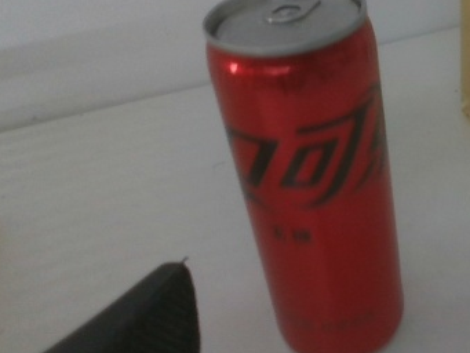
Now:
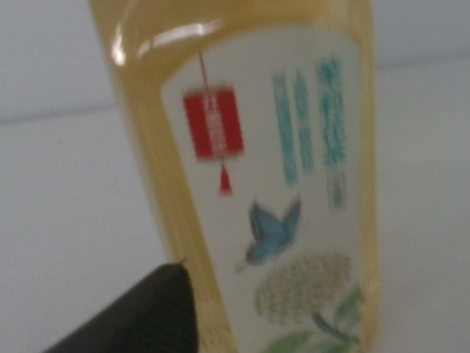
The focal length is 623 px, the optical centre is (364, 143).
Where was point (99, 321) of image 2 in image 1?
on the gripper
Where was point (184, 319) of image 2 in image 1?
on the gripper
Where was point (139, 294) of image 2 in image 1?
on the gripper
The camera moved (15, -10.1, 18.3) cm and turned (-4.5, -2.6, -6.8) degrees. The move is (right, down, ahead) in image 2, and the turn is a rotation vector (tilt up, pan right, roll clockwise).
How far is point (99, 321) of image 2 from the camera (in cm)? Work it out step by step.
Match in image 1: it moves with the camera, so can't triangulate
Depth by eye: about 9.3 cm
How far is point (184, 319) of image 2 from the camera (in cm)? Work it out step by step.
Match in image 1: it moves with the camera, so can't triangulate
Depth by eye: about 11.1 cm
